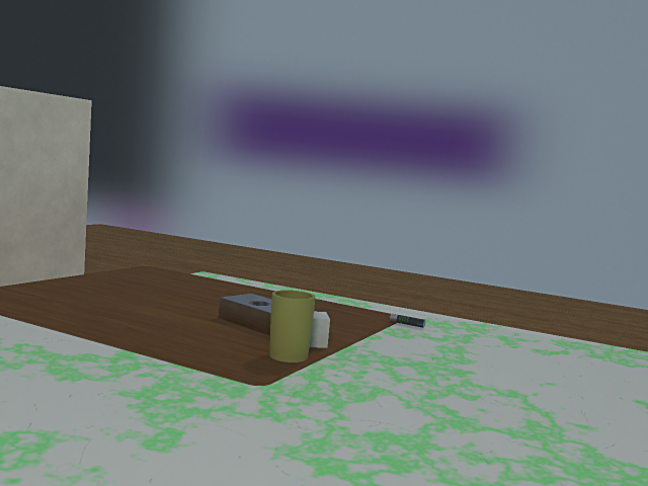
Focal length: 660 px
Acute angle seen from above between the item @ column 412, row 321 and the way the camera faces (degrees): 65 deg
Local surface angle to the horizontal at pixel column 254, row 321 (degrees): 90 deg
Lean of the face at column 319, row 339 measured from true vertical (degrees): 0 deg
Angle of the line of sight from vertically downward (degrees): 83 deg
